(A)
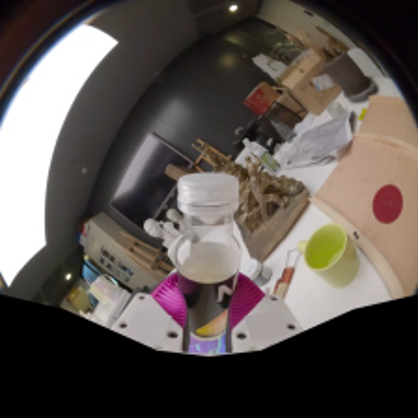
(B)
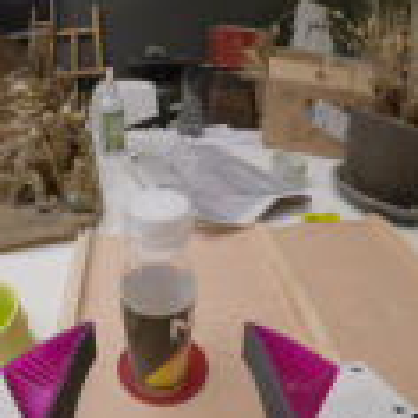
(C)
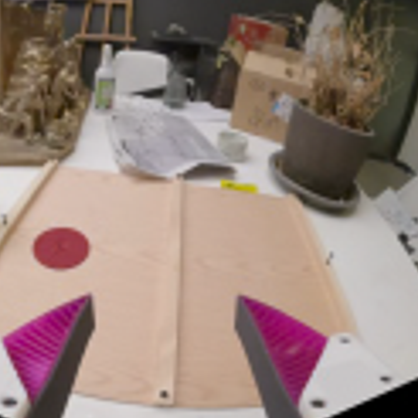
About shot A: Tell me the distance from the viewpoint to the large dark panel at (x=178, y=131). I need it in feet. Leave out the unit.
7.4

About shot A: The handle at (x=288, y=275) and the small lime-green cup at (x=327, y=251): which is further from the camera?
handle

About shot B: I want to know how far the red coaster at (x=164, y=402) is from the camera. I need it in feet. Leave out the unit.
0.8

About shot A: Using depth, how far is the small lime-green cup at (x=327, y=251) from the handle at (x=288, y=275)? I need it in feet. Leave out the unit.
0.4

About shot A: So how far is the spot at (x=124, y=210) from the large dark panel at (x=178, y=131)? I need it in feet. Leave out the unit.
5.3

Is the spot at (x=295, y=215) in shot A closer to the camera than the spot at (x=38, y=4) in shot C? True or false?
True

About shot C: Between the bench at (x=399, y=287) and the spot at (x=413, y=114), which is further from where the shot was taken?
spot at (x=413, y=114)

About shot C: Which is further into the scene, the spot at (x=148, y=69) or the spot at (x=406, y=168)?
spot at (x=406, y=168)

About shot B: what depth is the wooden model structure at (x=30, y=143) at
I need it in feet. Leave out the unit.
1.4

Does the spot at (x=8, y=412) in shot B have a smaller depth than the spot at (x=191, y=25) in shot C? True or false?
True

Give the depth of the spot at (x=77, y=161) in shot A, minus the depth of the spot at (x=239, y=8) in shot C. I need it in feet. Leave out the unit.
-1.4

